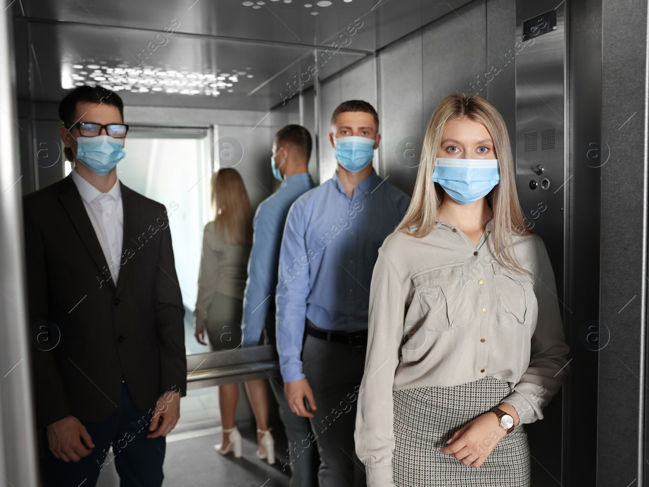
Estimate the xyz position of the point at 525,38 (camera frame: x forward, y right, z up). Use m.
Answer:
(1.85, 0.71, 0.72)

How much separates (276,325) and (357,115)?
911 millimetres

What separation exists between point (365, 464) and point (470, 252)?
640 millimetres

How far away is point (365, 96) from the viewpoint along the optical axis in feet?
7.61

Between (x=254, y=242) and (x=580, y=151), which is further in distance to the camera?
(x=254, y=242)

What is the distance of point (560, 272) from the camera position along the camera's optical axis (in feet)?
5.91

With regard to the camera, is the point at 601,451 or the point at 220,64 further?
the point at 220,64

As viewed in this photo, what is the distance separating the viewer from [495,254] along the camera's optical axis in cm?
146

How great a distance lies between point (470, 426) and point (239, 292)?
3.56ft

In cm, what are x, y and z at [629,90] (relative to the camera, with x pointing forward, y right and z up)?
(129, 75, 37)

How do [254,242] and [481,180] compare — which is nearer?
[481,180]

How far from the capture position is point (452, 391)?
4.61 ft

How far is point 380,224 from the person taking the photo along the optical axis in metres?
2.14

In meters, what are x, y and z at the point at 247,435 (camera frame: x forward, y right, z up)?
(2.20, -0.32, -0.81)

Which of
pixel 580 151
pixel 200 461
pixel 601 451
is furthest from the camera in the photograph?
pixel 200 461

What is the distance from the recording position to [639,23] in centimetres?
128

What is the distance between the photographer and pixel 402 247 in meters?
1.45

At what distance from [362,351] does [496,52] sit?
4.14 ft

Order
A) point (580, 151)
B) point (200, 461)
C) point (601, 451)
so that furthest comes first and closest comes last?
point (200, 461)
point (580, 151)
point (601, 451)

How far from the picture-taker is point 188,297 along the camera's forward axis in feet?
6.58

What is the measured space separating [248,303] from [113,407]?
63 centimetres

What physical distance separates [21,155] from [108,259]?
17.1 inches

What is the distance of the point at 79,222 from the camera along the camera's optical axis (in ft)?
5.94
